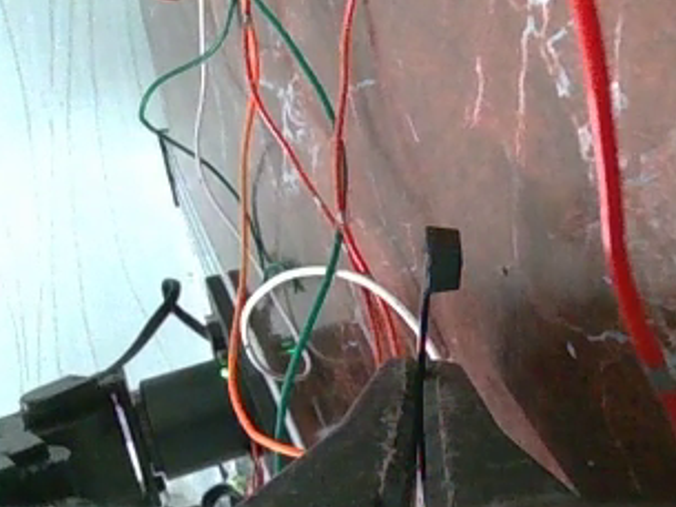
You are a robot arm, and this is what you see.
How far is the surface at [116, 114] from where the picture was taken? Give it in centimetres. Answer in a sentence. In this image, the depth of the surface at [116, 114] is roughly 74.8 centimetres.
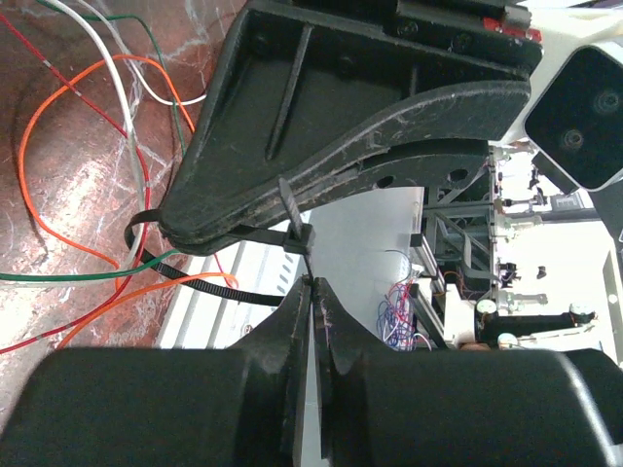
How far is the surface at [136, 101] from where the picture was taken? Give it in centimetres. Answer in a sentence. In this image, the depth of the surface at [136, 101] is roughly 23.7 centimetres.
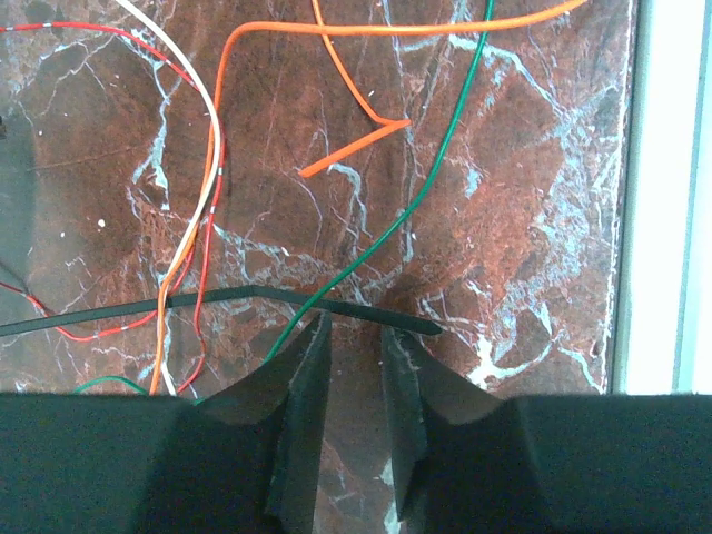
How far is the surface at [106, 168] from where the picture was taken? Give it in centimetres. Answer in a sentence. In this image, the depth of the surface at [106, 168] is roughly 19.1 centimetres.
